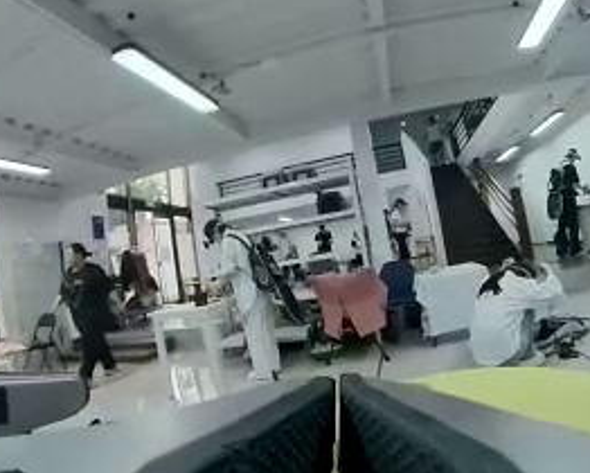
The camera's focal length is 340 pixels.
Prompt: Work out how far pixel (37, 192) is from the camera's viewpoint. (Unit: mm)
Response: 5279 millimetres

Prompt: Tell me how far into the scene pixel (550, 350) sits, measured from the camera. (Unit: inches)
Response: 79.8 inches

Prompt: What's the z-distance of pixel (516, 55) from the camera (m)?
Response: 3.256 metres

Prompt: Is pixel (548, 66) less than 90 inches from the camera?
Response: No

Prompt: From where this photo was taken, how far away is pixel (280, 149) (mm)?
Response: 5008 millimetres

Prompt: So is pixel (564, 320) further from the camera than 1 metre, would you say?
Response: Yes

